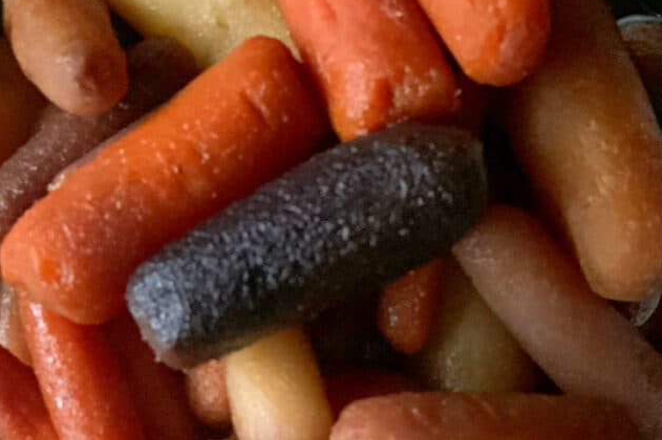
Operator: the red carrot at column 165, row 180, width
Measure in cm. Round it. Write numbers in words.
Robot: Two centimetres
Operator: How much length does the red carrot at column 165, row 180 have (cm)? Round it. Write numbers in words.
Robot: Six centimetres
